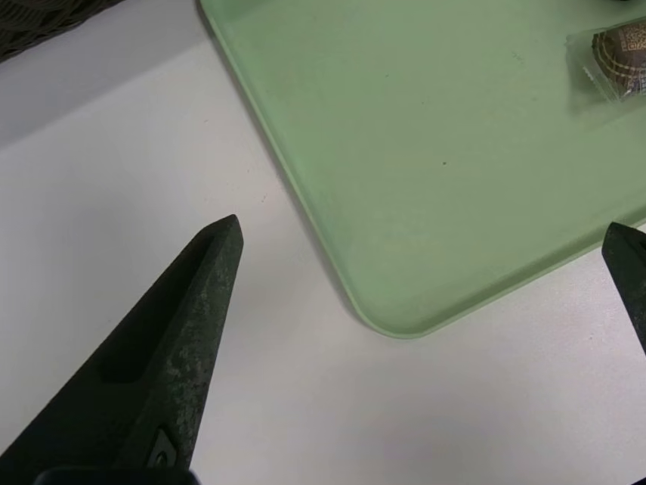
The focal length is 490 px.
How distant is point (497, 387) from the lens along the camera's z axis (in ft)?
0.936

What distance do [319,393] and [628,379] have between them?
189 mm

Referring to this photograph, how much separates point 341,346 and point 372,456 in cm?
7.0

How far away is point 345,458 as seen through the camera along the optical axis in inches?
11.71

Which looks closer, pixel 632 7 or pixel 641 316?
pixel 641 316

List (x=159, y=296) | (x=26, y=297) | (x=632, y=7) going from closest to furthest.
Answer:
1. (x=159, y=296)
2. (x=632, y=7)
3. (x=26, y=297)

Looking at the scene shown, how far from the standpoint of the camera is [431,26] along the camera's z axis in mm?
296

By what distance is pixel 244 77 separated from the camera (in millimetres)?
312

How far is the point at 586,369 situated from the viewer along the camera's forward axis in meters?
0.278

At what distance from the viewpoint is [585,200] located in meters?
0.280

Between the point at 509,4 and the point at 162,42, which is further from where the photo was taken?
the point at 162,42

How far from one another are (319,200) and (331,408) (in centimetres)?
12.8

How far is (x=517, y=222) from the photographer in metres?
0.285

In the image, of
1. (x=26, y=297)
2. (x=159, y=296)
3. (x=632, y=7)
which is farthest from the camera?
(x=26, y=297)

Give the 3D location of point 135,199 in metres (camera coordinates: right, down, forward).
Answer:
(-0.116, -0.027, 0.323)

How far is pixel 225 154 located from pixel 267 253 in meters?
0.068

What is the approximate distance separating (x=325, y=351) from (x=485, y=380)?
0.100 m

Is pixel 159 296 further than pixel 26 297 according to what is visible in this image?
No

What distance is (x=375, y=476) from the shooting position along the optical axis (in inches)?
11.59

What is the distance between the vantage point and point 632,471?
0.272m

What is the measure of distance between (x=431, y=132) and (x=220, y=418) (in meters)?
0.219

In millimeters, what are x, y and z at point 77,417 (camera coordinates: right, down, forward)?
(-34, 24, 71)

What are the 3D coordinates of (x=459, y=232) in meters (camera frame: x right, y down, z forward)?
(0.083, -0.006, 0.290)
